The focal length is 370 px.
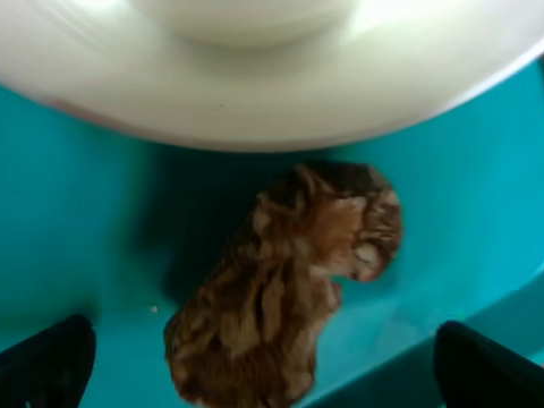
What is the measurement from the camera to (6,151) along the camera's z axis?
0.287 feet

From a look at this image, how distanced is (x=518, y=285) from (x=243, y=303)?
0.091 metres

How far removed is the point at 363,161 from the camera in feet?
0.324

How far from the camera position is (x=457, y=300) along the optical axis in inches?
4.54

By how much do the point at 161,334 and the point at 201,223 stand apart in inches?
1.41

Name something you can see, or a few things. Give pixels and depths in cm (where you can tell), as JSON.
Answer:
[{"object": "white bowl", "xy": [241, 68]}, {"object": "teal tray", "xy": [27, 237], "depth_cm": 9.4}]

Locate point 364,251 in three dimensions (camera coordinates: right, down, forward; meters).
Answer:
(0.023, 0.012, 0.090)

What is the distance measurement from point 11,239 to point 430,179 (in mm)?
113

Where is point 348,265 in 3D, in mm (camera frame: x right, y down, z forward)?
(19, 15, 91)

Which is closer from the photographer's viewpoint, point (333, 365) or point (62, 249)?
point (62, 249)

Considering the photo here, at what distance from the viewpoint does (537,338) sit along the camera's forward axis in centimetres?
10.9

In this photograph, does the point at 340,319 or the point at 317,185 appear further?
the point at 340,319

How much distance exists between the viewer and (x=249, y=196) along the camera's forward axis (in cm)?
9.7

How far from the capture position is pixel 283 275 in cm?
8.5

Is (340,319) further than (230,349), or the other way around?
(340,319)

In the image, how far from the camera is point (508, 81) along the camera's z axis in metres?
0.098

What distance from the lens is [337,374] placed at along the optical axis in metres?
0.118

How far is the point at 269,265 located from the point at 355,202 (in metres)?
0.025
